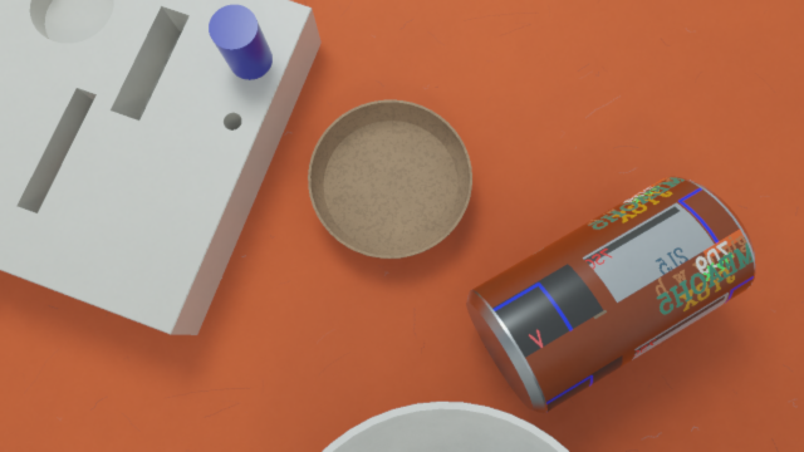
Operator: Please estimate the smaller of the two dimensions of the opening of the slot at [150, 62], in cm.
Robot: 1.7 cm
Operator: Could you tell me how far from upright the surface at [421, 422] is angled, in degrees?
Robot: 26 deg
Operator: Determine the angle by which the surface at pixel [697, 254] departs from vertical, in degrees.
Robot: 84 deg
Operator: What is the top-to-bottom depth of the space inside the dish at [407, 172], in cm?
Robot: 1.4 cm
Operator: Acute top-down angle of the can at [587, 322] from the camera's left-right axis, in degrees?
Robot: 30 deg
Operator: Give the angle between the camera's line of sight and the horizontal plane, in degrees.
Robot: 79 deg
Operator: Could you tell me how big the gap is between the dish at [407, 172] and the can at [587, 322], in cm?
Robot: 3.1 cm
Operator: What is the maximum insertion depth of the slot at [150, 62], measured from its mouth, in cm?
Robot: 2.6 cm
